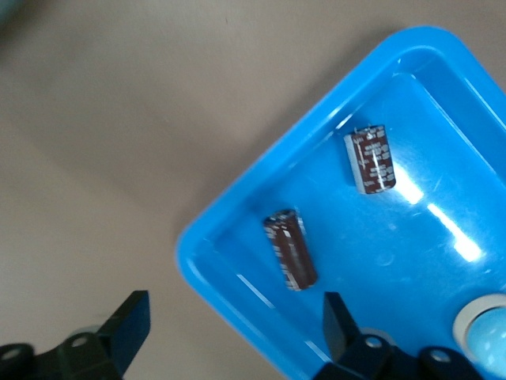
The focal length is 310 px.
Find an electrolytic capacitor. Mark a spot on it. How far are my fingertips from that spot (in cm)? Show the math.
Where the fingertips would meet: pixel (236, 309), depth ~ 16.4 cm
Electrolytic capacitor: pixel (283, 226), depth ~ 23.6 cm
Ahead = object depth - fingertip depth = 23.6 - 16.4 = 7.2 cm
Right of the fingertips ~ 3.2 cm
Down from the fingertips ~ -3.7 cm
Total distance = sqrt(ahead**2 + right**2 + down**2) = sqrt(7.2**2 + 3.2**2 + (-3.7)**2) = 8.7 cm
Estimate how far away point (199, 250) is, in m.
0.254
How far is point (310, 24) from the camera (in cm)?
22.9
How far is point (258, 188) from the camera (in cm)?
23.1
